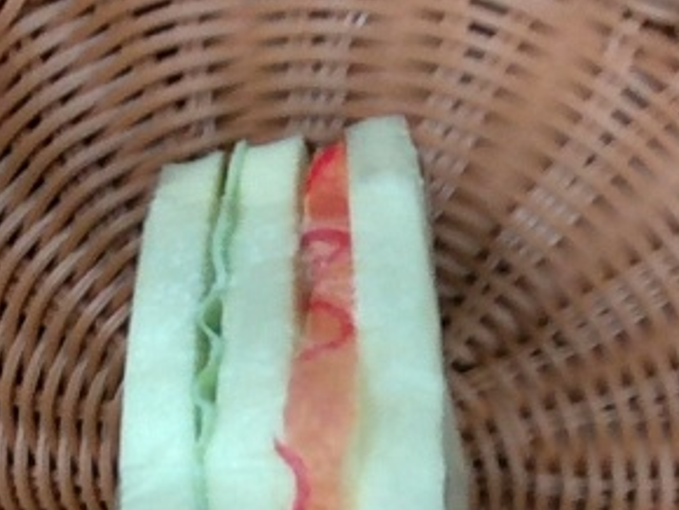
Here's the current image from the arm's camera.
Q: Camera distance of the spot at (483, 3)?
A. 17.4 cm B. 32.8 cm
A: A
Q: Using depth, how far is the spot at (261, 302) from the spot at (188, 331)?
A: 1.2 cm
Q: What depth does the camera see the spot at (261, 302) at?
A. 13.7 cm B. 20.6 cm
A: A
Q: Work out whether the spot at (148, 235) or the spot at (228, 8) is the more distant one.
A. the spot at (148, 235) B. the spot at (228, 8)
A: B
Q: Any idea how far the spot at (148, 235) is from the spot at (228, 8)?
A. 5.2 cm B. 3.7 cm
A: A
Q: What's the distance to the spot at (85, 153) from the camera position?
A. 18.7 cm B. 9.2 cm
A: A
